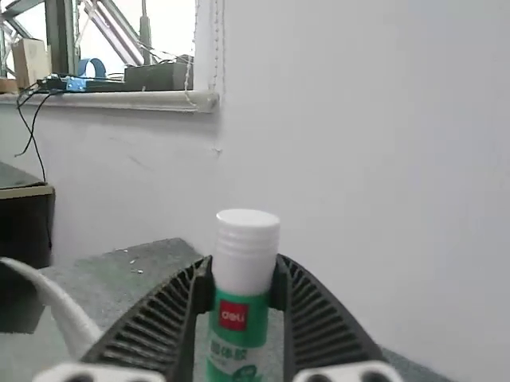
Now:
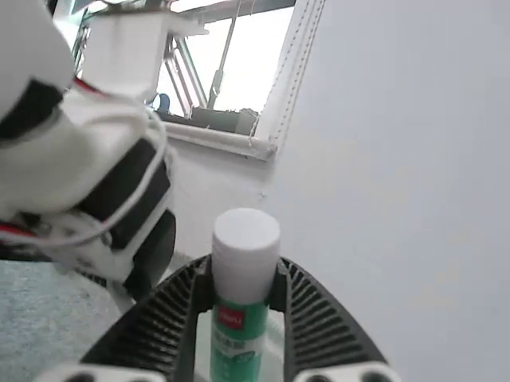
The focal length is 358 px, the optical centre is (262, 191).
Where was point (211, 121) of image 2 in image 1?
[147, 80]
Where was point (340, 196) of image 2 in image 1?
[293, 135]
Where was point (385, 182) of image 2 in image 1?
[334, 109]
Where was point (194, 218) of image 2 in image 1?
[158, 188]
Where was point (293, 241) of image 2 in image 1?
[258, 191]
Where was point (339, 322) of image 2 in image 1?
on the gripper
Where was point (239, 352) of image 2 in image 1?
moved
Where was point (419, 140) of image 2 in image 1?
[359, 53]
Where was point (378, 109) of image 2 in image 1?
[310, 26]
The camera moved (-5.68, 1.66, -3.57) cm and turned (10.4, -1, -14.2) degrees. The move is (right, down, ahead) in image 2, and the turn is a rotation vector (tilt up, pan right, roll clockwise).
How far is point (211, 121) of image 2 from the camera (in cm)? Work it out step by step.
Match in image 1: (147, 80)
Lens distortion: small
Without the rotation = (147, 80) rotated by (-10.4, 1, 14.2) degrees = (180, 125)
Disparity in x = 180 - 211 = -31 px
Pixels from centre = 180 - 262 = -82 px
Depth = (focal length * move right - pixels from centre * move ahead) / disparity = (358 * (-5.68) - (-82) * (-3.57)) / (-31) = (-2033.44 - 292.74) / (-31) = -2326.18 / (-31) = 75.0 cm
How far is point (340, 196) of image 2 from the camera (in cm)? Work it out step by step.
Match in image 1: (293, 135)
Lens distortion: small
Without the rotation = (293, 135) rotated by (-10.4, 1, 14.2) degrees = (304, 210)
Disparity in x = 304 - 340 = -36 px
Pixels from centre = 304 - 262 = 42 px
Depth = (focal length * move right - pixels from centre * move ahead) / disparity = (358 * (-5.68) - 42 * (-3.57)) / (-36) = (-2033.44 - (-149.94)) / (-36) = -1883.5 / (-36) = 52.3 cm
